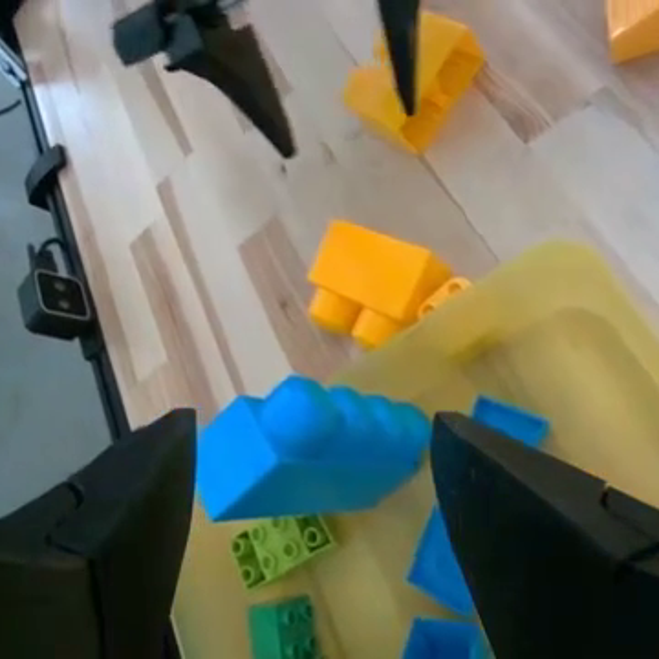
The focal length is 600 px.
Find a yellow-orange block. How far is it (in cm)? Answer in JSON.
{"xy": [449, 46], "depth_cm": 31.2}
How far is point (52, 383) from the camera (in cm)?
194.0
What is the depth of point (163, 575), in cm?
8.5
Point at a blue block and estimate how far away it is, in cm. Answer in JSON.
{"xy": [506, 414], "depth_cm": 27.4}
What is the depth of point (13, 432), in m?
2.022
